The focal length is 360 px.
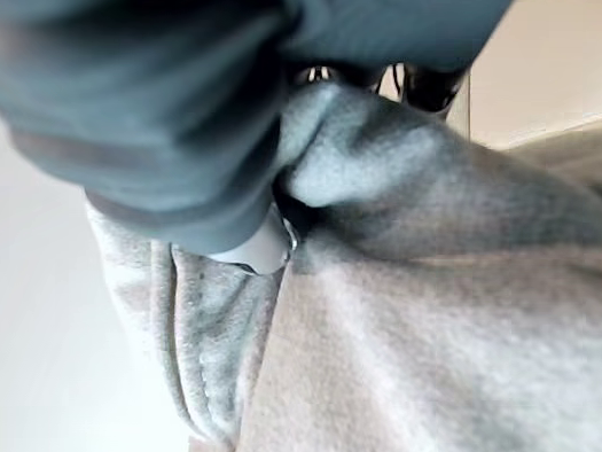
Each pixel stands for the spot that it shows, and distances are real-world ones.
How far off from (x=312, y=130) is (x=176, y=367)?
0.07 metres

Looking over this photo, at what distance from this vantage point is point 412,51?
8.0cm

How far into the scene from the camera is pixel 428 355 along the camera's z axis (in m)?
0.11

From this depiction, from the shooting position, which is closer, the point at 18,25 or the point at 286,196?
the point at 18,25

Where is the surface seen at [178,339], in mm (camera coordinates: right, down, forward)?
(-34, 31, 95)

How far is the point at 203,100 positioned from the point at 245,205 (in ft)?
0.09

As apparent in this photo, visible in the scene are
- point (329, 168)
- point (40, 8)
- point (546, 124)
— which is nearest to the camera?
point (40, 8)

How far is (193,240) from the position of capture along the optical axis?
79 millimetres

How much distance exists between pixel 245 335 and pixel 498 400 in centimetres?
7.2

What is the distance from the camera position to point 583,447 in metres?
0.09

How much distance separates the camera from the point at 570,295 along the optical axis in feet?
0.32

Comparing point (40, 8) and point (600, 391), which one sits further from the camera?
point (600, 391)

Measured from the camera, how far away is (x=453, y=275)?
0.332ft

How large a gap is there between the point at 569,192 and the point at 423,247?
0.131 feet

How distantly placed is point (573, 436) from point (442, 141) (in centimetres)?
8.0

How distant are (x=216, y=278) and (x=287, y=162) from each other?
37 millimetres

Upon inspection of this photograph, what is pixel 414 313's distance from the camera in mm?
106

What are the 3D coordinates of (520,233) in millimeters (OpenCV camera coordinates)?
(56, 2, 99)

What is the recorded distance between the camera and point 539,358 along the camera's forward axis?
97mm

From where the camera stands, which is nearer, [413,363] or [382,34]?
[382,34]

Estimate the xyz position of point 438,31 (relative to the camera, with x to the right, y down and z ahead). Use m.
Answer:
(0.026, -0.036, 0.075)

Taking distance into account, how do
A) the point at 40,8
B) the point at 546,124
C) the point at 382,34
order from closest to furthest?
the point at 40,8 < the point at 382,34 < the point at 546,124

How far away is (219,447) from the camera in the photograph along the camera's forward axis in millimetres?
115
